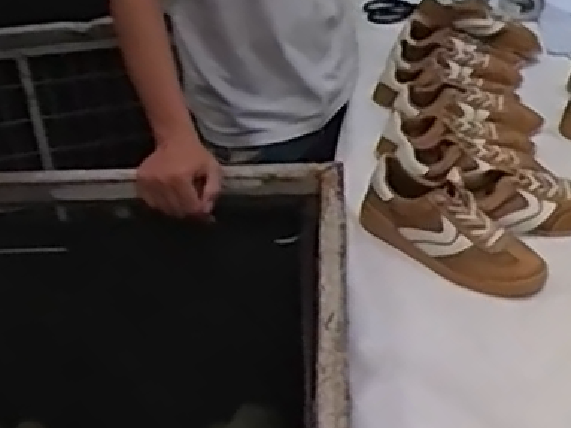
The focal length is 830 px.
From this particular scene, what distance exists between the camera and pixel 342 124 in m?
1.419

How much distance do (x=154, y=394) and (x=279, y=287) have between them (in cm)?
28.8

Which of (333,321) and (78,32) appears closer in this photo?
(333,321)

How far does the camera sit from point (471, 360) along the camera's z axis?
93.0cm

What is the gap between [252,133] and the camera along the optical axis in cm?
134.0

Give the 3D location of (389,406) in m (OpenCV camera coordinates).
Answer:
(0.107, 0.197, 0.853)

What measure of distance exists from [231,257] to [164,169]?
0.606 ft

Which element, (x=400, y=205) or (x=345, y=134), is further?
(x=345, y=134)

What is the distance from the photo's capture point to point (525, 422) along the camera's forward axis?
33.62 inches

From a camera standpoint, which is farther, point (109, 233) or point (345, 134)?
point (345, 134)

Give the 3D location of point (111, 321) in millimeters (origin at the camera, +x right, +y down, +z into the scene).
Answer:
(-257, 158, 1231)

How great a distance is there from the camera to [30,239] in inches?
44.19

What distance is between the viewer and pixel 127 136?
164.1 centimetres

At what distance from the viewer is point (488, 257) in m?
1.016

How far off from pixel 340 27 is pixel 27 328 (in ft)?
2.262

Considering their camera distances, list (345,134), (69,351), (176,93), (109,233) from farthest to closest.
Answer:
(176,93), (345,134), (69,351), (109,233)

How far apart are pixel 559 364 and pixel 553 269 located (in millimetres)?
147

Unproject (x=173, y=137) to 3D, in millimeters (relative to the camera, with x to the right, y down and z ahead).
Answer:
(-139, -94, 1035)

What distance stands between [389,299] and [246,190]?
0.223 meters

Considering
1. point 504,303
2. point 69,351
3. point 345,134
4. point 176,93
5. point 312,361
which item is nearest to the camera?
point 312,361

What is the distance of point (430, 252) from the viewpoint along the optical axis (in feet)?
3.439

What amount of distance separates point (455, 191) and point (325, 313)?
0.973ft

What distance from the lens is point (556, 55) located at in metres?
1.552
